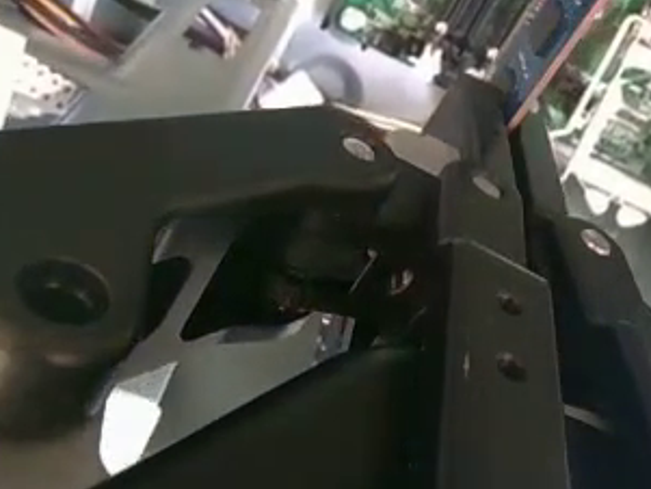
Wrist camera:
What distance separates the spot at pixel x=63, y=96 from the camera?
208 mm
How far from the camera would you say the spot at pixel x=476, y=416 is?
73 mm
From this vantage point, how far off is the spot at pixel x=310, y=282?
110 mm
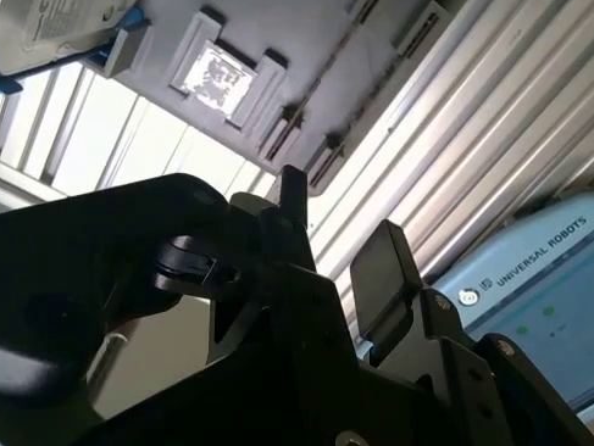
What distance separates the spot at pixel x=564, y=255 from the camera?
354 mm
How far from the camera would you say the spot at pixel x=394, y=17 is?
301 mm
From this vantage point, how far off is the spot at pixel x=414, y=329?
112 mm
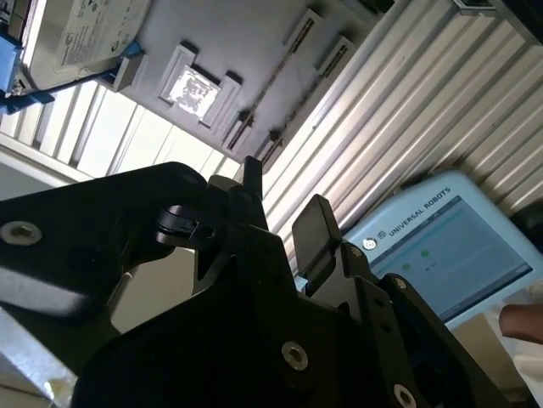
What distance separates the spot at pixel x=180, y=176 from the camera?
102 mm
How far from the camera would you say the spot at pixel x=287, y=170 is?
372 mm
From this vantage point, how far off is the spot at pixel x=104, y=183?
86 mm
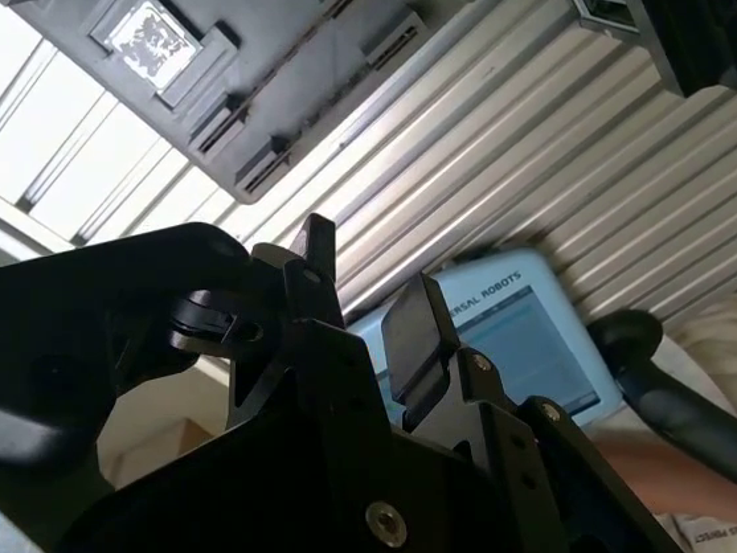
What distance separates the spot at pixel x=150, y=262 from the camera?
95 mm
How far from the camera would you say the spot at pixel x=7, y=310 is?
73 mm
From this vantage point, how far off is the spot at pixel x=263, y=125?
318 mm
